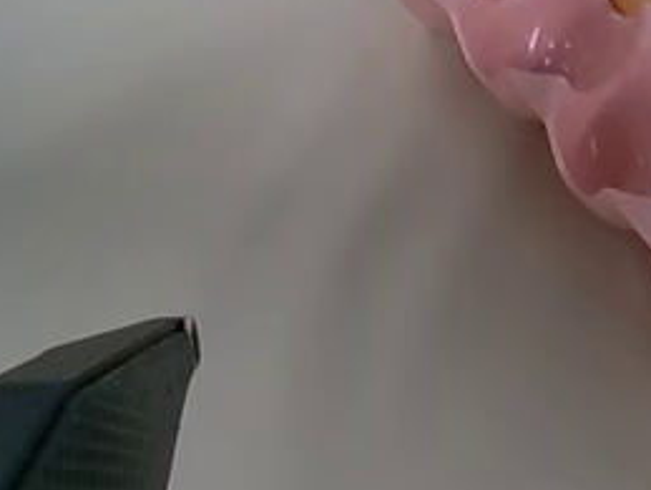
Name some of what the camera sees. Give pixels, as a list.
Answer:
- pink egg carton (556,69)

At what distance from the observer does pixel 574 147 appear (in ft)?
0.801

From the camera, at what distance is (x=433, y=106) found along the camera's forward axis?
0.290m

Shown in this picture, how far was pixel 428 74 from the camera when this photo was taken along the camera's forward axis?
298 mm

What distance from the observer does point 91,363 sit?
83 mm

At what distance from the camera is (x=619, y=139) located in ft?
0.830
